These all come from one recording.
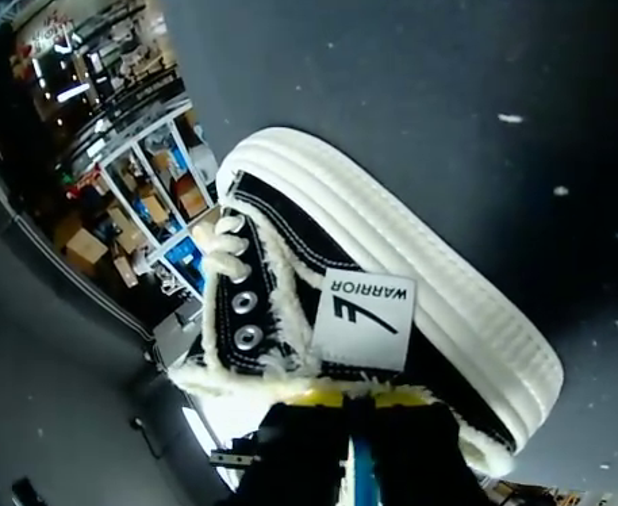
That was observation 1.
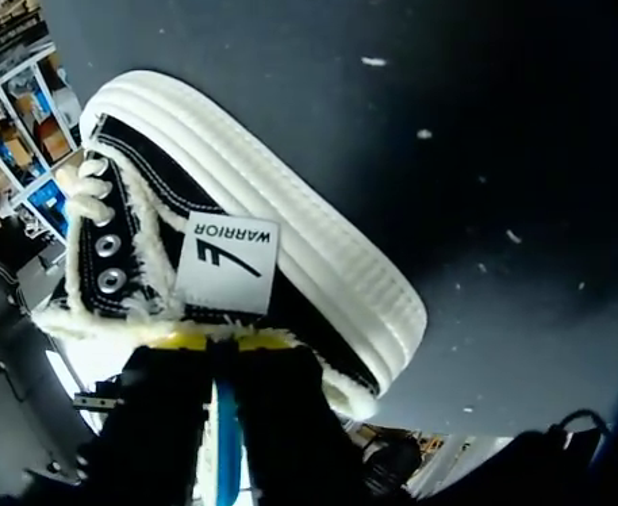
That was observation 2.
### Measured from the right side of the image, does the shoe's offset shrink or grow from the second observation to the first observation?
shrink

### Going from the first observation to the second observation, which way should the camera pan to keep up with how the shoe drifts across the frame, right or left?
left

